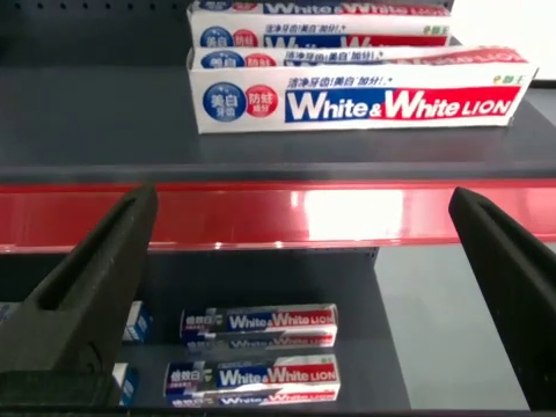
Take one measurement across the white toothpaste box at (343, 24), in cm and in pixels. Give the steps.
Physical size: about 20.7 cm
Opposite edges: (190, 24), (448, 24)
Apparent size = 448 - 190 = 258 px
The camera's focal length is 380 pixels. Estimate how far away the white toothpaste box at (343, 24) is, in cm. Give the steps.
Depth = focal length * physical size / apparent size = 380 * 20.7 / 258 = 30.5 cm
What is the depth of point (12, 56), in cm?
34.5
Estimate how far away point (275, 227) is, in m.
0.226
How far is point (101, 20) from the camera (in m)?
0.407
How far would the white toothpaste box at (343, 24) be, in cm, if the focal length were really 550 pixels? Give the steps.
Depth = focal length * physical size / apparent size = 550 * 20.7 / 258 = 44.1 cm
